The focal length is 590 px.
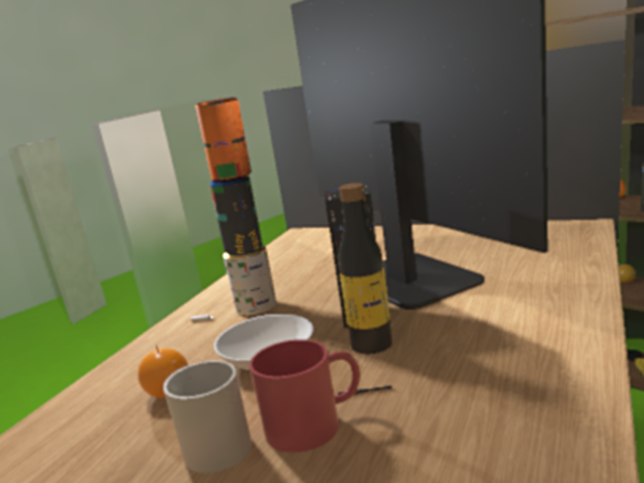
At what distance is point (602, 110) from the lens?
1.152m

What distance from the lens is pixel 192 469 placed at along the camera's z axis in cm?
61.5

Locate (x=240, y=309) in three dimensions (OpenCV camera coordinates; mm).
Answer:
(-141, 117, 999)

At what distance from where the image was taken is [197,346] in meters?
0.913

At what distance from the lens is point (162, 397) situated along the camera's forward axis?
75.9 cm

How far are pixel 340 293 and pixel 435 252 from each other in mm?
354

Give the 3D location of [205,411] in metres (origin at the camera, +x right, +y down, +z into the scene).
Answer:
(-0.119, 0.174, 0.588)

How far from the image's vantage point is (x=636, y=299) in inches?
77.43

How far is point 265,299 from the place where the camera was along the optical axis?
99.4 cm

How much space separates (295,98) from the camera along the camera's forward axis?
54.57 inches

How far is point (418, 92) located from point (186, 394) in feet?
1.791

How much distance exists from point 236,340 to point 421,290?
31.6 cm

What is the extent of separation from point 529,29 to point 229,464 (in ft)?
1.928

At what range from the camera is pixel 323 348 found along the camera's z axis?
2.111ft

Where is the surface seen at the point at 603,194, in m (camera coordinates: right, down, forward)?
(0.563, -0.092, 1.196)

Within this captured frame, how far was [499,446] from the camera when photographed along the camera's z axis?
58.4 cm

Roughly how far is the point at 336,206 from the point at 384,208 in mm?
183
